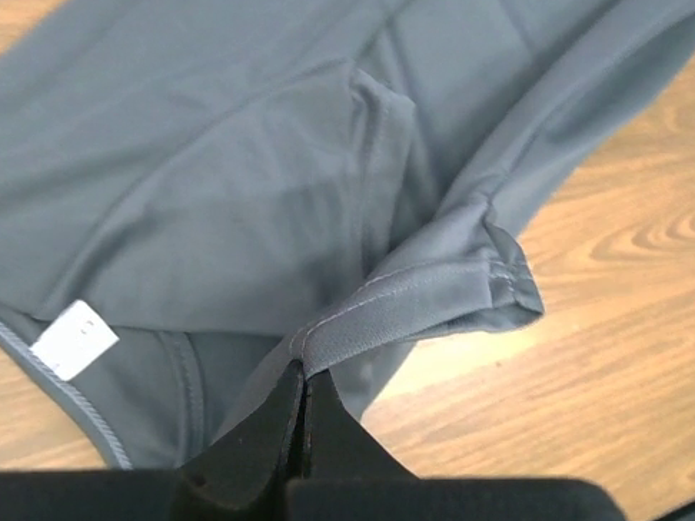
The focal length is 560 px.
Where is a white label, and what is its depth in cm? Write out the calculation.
Location: (77, 338)
Opposite edges: (48, 367), (99, 316)
Apparent span = sqrt((99 - 48)**2 + (367 - 316)**2) = 72 px
Real span ~ 3.1 cm
Distance from the camera = focal length * real span / apparent span = 560 * 3.1 / 72 = 24.1 cm
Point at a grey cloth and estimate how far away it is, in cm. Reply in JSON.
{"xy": [278, 159], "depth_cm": 27.6}
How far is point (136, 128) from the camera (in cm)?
25.3
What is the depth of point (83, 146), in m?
0.245
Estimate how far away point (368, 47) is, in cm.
28.9
